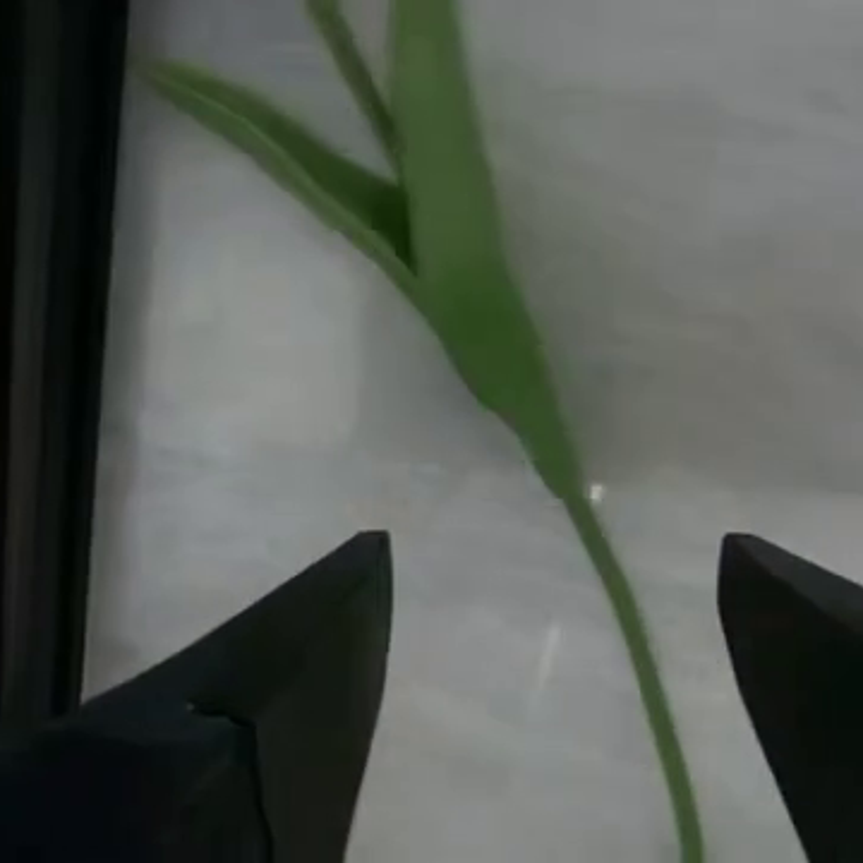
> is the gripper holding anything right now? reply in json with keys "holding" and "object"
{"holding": false, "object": null}
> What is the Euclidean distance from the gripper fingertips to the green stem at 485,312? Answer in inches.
2.4 inches
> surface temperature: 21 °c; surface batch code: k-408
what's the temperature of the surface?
21 °c
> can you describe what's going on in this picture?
a green stem with long leaves lies across a pale, slightly shiny surface. two dark gripper fingers reach in from the bottom corners, and there's a black edge running down the left side.
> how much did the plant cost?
can't tell from the photo
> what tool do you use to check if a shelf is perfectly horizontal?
a spirit level
